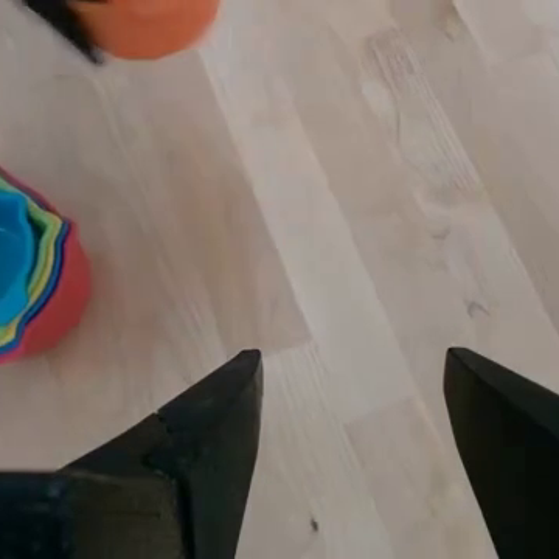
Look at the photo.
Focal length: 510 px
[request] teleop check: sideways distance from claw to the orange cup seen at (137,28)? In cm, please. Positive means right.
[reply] -7.1
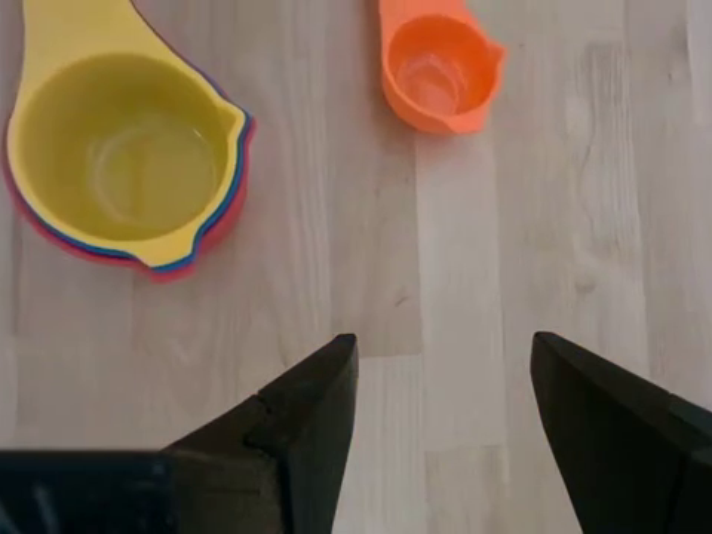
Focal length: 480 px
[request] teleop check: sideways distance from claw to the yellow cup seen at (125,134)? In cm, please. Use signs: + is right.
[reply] -13.5
